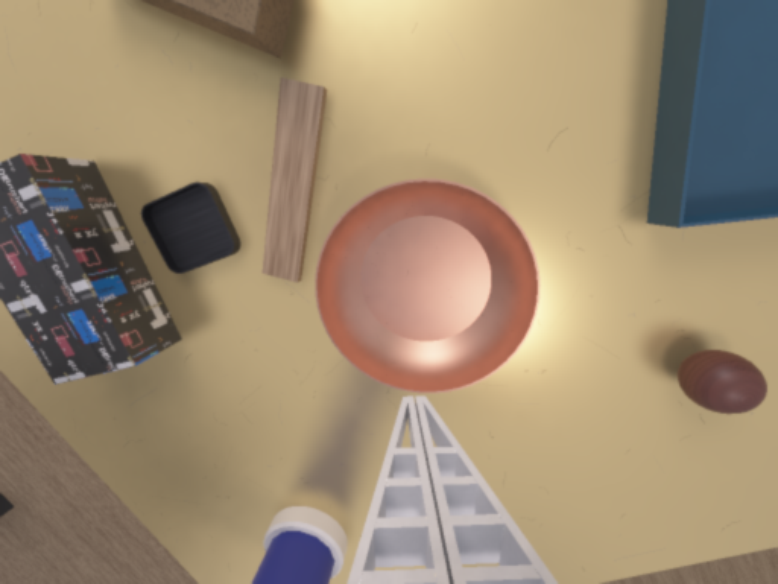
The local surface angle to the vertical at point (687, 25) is 0°.
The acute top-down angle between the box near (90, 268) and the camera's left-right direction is 74°.
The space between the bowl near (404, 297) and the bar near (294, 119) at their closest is 3.3 cm.
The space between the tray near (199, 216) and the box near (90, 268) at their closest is 2.6 cm.
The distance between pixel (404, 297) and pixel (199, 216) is 18.1 cm.
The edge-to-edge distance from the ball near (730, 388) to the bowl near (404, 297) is 12.0 cm.
